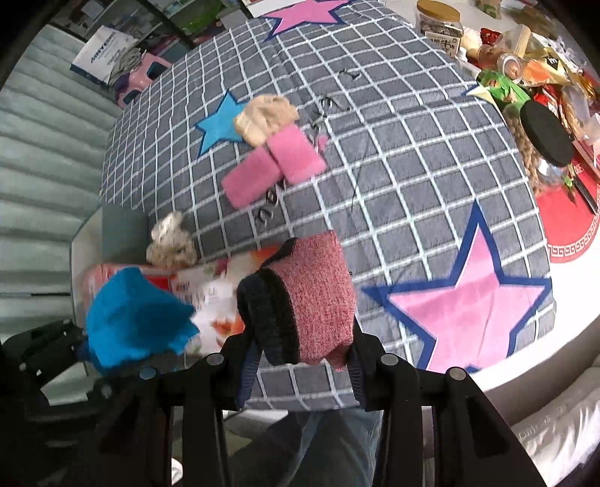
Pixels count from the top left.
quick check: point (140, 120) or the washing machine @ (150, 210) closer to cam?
No washing machine visible
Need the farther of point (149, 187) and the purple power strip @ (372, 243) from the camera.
Not in this picture
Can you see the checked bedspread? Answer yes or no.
Yes
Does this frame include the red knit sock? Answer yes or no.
Yes
